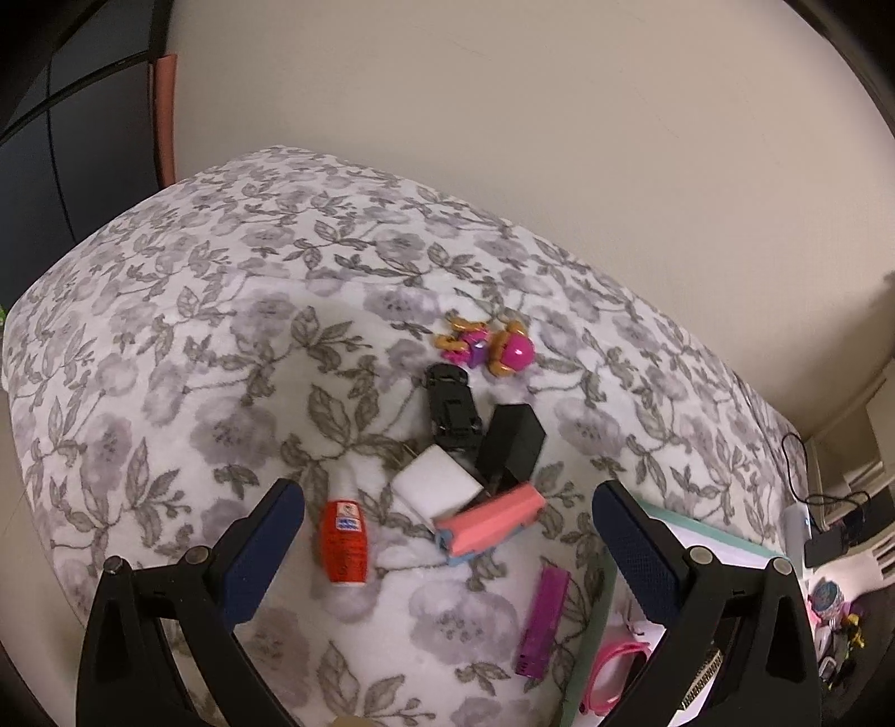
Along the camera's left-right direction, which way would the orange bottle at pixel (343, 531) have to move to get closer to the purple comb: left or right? right
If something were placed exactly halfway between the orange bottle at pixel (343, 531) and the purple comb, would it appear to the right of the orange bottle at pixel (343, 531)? yes
